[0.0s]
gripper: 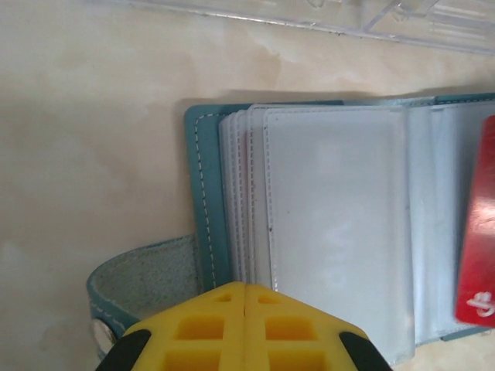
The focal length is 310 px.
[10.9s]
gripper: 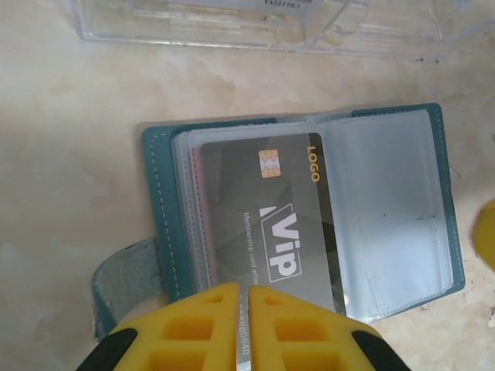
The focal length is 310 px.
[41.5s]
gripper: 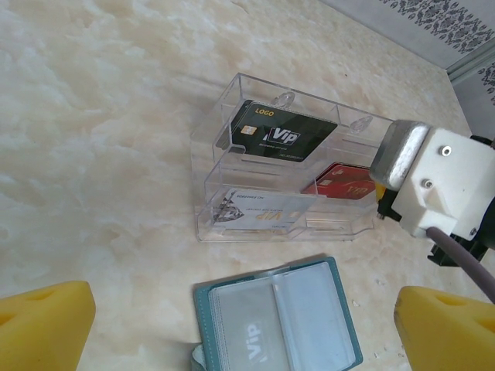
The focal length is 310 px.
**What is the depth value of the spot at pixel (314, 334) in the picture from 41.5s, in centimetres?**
Looks like 27.2 centimeters.

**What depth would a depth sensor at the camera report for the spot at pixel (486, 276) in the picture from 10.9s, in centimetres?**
Close to 18.8 centimeters.

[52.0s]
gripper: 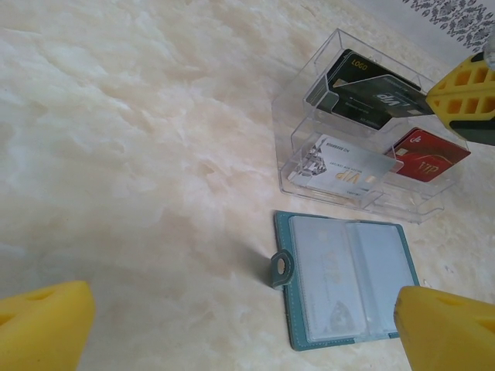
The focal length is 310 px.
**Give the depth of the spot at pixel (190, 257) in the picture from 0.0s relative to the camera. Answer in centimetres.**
The camera is 9.8 centimeters from the spot at pixel (190, 257) in the picture from 0.0s.

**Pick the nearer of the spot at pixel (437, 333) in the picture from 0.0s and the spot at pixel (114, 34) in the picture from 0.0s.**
Going with the spot at pixel (114, 34) in the picture from 0.0s.

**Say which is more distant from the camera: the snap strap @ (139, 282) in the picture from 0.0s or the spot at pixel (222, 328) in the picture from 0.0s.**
The snap strap @ (139, 282) in the picture from 0.0s.

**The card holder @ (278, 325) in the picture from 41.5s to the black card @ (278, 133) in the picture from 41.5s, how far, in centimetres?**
Roughly 16.2 centimeters.

